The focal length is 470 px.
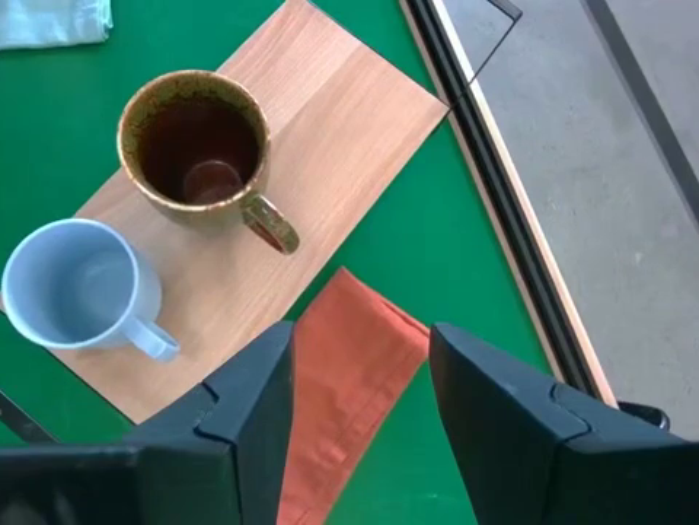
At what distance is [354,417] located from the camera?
1.435 feet

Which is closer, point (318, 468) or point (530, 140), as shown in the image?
point (318, 468)

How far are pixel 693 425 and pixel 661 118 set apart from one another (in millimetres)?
973

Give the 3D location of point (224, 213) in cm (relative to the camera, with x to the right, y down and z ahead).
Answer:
(-8.6, -3.4, 32.4)

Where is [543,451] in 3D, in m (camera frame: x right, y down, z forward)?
(0.025, 0.024, 0.062)

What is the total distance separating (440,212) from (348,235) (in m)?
0.100

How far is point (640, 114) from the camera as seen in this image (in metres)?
1.592

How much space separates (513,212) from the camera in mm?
492

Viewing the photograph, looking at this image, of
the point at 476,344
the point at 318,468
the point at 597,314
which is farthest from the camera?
the point at 597,314

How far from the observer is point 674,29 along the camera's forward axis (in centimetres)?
167.8

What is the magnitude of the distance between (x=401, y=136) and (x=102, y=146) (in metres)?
0.296

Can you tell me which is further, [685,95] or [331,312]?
[685,95]

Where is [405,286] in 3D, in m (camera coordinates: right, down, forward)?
(0.055, 0.024, 0.472)

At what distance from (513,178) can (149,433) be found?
19.20 inches

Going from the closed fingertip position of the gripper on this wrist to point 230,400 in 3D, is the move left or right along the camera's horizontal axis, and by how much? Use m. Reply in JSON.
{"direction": "left", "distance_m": 0.023}

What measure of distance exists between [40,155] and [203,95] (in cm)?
23.4

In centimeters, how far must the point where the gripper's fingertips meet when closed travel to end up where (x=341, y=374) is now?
34.2

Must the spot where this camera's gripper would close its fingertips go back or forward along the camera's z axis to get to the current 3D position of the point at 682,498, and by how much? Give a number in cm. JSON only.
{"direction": "back", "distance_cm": 6.8}

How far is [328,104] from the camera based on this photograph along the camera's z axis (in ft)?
1.482

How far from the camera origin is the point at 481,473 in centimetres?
8.1

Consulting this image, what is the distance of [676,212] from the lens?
5.071 ft

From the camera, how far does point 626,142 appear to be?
61.52 inches

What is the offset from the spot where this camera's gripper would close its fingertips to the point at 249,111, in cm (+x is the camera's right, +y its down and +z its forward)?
(-7.6, -12.4, 21.7)

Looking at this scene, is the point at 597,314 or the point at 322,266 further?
the point at 597,314

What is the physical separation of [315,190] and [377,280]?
0.356 feet

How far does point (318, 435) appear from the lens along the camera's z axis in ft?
1.407

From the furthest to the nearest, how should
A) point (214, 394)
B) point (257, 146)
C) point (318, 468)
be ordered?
point (318, 468) → point (257, 146) → point (214, 394)
